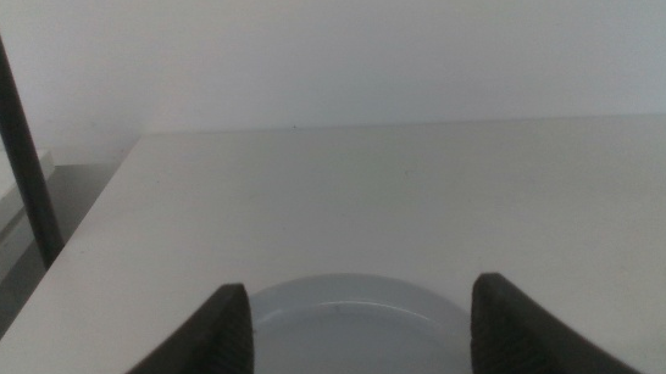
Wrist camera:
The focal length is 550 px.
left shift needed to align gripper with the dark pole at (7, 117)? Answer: Yes
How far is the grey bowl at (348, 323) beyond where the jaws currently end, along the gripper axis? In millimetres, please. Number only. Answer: 201
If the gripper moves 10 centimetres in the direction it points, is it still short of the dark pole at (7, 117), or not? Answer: Yes
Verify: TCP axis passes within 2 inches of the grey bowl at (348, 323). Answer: No
